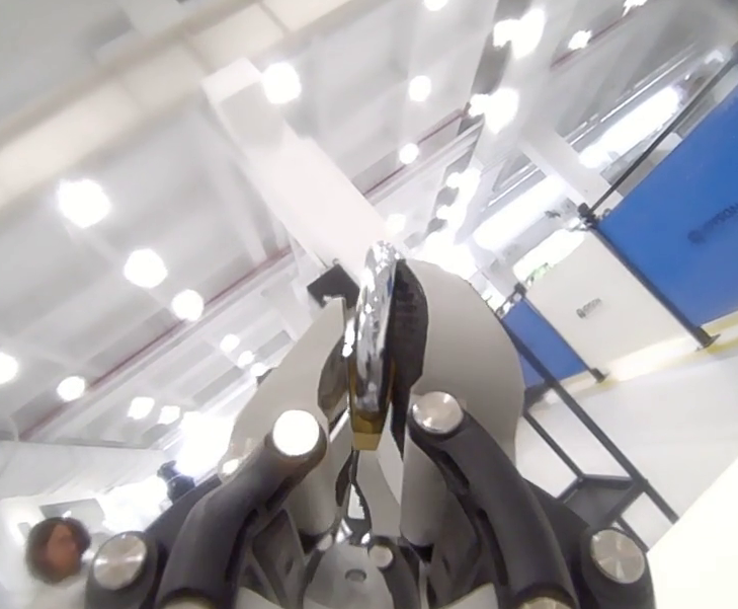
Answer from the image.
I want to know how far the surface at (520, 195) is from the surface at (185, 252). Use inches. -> Around 190 in, point to point.
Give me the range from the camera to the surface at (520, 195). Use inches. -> It's 287 in away.
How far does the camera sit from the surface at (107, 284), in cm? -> It's about 512 cm away.
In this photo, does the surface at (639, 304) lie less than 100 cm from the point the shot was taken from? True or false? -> false
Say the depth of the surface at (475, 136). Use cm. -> Looks like 680 cm.
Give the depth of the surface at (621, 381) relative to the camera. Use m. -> Maybe 3.61 m.
